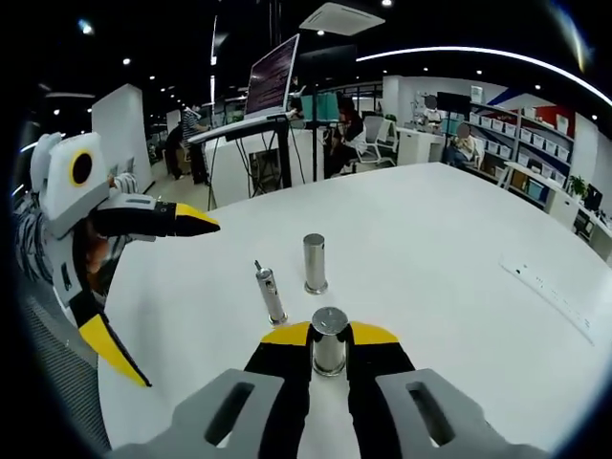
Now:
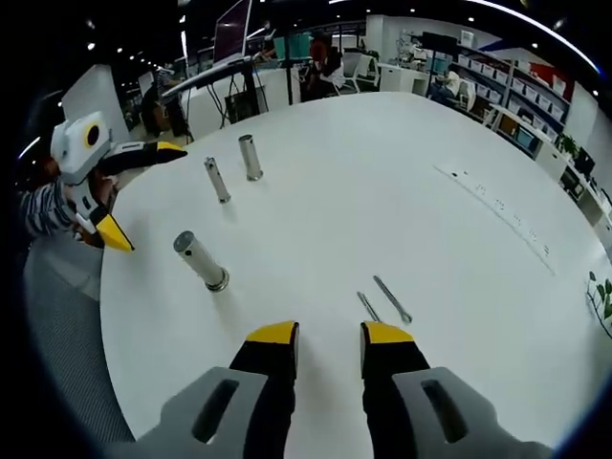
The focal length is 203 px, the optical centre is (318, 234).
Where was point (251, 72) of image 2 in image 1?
[286, 130]
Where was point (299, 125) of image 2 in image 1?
[351, 209]
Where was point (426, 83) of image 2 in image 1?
[441, 147]
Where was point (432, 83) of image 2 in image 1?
[448, 147]
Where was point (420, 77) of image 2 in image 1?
[436, 141]
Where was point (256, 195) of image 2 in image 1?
hidden
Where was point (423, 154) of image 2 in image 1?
[485, 249]
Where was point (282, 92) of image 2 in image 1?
[308, 155]
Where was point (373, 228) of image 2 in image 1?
[465, 360]
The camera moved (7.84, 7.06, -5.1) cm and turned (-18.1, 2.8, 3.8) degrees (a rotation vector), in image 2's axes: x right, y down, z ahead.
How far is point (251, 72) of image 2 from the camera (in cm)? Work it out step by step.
Same point in image 1: (286, 130)
Lens distortion: too large to triangulate
Depth ≈ 54.1 cm
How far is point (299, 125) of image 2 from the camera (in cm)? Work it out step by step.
Same point in image 1: (351, 209)
Lens distortion: too large to triangulate
Depth ≈ 39.6 cm
